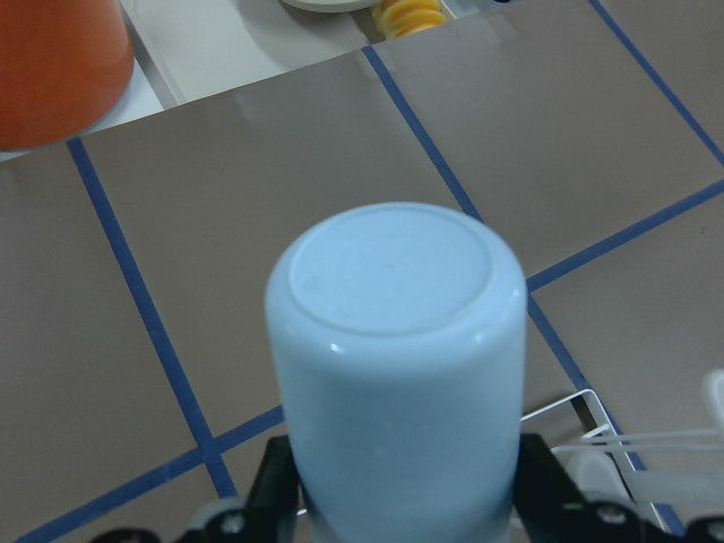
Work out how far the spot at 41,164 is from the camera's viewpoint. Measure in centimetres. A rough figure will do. 36 cm
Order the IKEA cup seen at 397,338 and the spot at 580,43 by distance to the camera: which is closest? The IKEA cup seen at 397,338
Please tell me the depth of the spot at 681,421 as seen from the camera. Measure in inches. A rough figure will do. 14 in
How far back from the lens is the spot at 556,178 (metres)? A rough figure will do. 0.42 m
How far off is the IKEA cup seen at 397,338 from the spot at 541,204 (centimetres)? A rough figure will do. 35 cm
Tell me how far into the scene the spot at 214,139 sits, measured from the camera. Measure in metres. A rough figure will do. 0.39 m
